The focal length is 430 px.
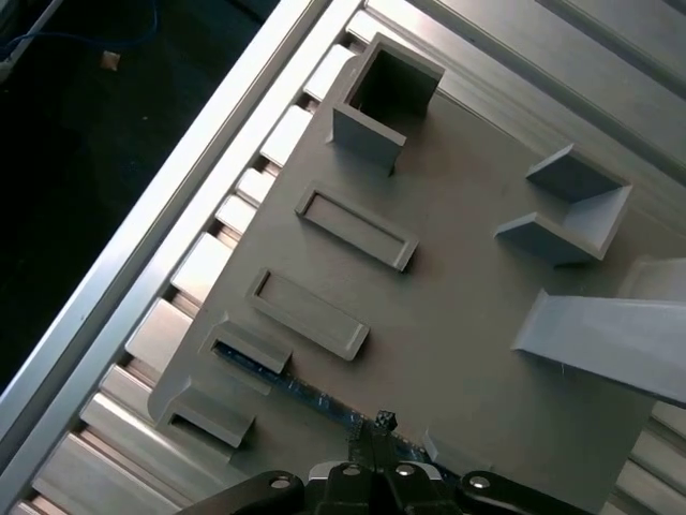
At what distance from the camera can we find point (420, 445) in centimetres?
19.4

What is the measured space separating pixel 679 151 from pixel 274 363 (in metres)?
0.232

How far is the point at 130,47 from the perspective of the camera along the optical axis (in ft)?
3.088

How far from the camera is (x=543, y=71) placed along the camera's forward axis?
22.0cm

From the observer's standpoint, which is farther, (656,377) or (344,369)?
(344,369)

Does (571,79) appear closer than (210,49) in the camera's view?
Yes

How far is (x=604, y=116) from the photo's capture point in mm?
220

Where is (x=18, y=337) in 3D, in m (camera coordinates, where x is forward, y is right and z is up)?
(0.909, -0.699, -0.160)

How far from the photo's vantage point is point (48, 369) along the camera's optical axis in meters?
0.206

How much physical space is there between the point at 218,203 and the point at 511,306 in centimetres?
15.4

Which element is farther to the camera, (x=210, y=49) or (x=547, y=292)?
(x=210, y=49)

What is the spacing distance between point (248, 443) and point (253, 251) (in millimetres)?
92

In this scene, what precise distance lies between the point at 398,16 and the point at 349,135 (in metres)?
0.082

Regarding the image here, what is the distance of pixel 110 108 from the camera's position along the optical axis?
93.3cm

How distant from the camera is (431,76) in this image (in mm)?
175

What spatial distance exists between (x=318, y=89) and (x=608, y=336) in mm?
170

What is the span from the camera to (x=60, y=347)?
20.7 cm

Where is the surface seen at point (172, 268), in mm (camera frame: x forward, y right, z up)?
(211, -85, -3)

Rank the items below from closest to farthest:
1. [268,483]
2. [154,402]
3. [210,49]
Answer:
[268,483]
[154,402]
[210,49]

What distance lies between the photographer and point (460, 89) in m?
0.218

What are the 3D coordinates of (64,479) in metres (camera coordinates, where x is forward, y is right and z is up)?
(0.205, -0.135, -0.105)

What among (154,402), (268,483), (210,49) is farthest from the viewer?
(210,49)

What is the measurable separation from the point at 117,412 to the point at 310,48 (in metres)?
0.207
